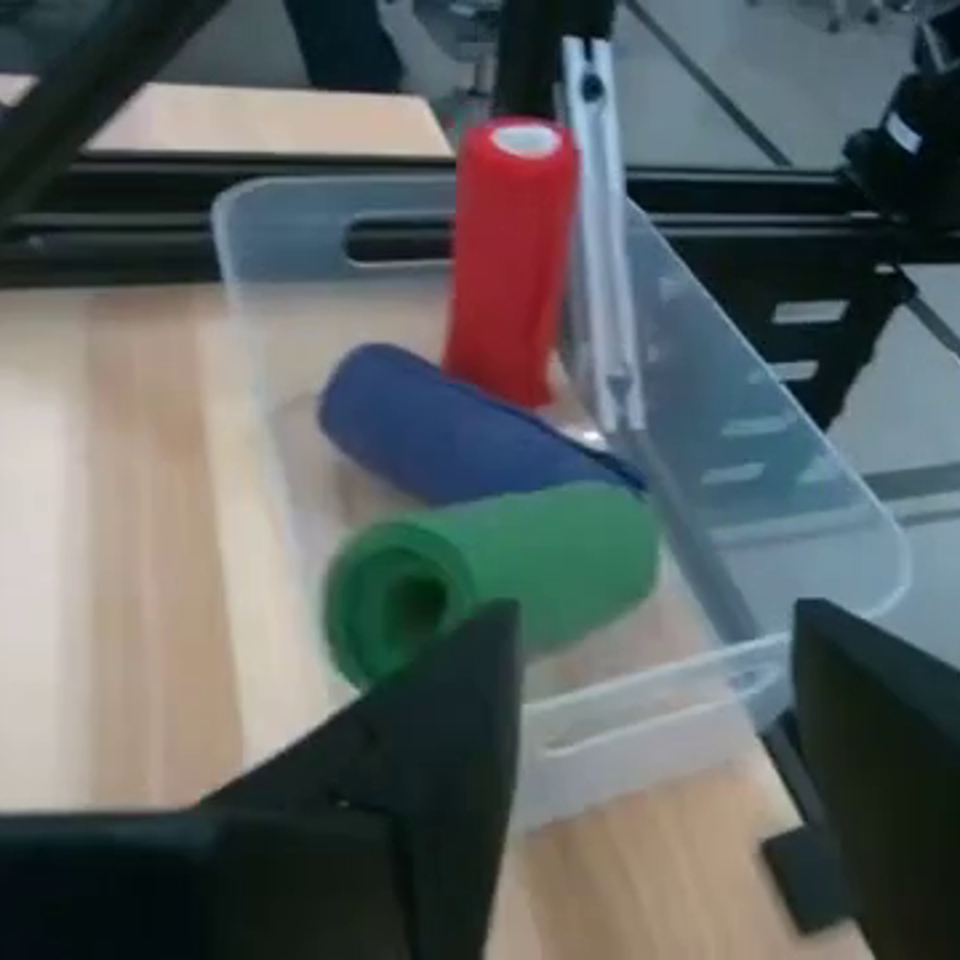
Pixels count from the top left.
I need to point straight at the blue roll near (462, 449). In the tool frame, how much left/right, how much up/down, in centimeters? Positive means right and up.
-4.9, -2.1
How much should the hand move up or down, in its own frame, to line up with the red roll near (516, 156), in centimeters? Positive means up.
6.1
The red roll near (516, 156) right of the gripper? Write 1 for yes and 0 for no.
0
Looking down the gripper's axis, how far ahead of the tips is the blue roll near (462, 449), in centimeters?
14.9
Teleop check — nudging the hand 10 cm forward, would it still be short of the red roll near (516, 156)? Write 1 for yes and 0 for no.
1
